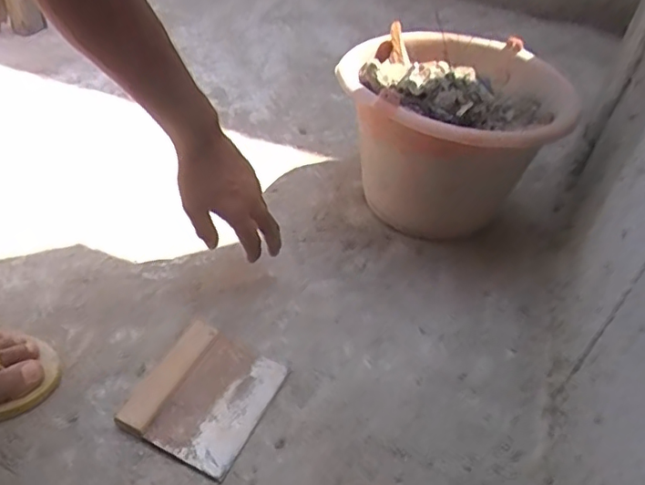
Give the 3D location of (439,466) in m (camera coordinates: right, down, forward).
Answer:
(0.103, 0.197, 0.496)

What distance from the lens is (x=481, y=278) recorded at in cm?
68.7

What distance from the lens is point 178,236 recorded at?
0.909 m

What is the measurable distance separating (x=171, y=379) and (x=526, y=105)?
1.642ft

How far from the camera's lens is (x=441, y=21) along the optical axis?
3.948ft

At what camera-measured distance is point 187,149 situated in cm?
54.4

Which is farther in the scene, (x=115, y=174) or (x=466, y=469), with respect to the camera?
(x=115, y=174)

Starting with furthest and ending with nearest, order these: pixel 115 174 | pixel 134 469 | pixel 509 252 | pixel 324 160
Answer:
pixel 115 174 > pixel 324 160 > pixel 509 252 > pixel 134 469

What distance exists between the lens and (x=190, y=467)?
47.7 cm

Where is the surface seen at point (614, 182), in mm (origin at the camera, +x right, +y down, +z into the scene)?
(311, -64, 599)

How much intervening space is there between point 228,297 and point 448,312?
0.825 ft

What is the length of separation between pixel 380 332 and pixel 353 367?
0.188 feet

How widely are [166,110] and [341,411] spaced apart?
31.7 centimetres

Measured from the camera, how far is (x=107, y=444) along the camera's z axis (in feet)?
1.598

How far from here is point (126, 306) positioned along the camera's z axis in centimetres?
60.3

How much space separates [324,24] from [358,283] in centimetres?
70.7

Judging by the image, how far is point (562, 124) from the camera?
62.9 cm

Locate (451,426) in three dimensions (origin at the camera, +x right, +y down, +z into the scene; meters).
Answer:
(0.121, 0.172, 0.528)

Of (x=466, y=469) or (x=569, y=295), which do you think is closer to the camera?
(x=466, y=469)

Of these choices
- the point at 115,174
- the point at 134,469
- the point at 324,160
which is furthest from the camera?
the point at 115,174

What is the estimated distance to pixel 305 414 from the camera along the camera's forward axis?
0.523m

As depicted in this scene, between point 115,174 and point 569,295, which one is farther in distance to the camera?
point 115,174

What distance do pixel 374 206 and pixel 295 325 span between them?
0.692ft
